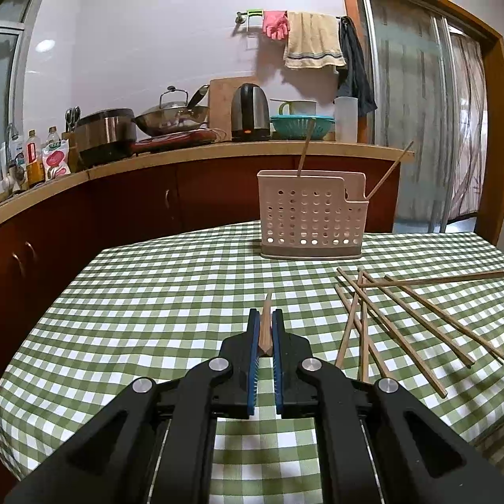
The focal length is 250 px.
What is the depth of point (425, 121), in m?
1.274
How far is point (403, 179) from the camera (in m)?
1.484
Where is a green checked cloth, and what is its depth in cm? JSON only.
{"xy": [171, 302], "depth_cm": 32.5}
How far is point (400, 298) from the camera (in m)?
0.314
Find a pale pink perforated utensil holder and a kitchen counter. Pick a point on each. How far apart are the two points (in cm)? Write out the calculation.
Pale pink perforated utensil holder: at (312, 217), depth: about 38.7 cm
Kitchen counter: at (226, 149), depth: about 65.7 cm
Offset in the image plane: about 31.2 cm
Depth offset = 65.7 - 38.7 = 27.0 cm
Straight-line distance = sqrt(offset in the image plane^2 + depth offset^2) = sqrt(31.2^2 + 27.0^2) = 41.3 cm
